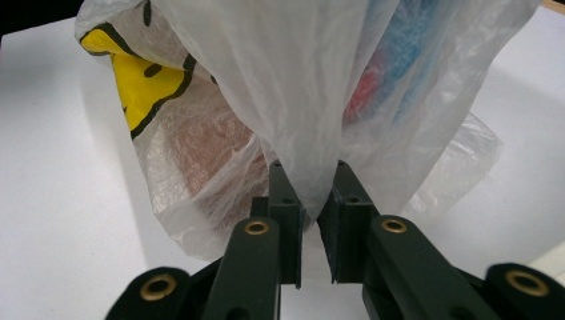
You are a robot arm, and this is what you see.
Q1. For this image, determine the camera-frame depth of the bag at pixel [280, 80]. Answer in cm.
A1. 7.7 cm or so.

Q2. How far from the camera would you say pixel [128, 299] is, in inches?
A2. Maybe 2.0 in.

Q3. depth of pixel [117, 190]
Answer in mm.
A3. Roughly 194 mm.

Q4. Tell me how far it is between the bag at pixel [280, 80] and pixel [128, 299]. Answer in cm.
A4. I'd say 5.9 cm.

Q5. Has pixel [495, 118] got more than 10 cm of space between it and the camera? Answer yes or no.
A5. Yes

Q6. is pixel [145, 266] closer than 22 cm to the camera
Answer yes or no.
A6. Yes

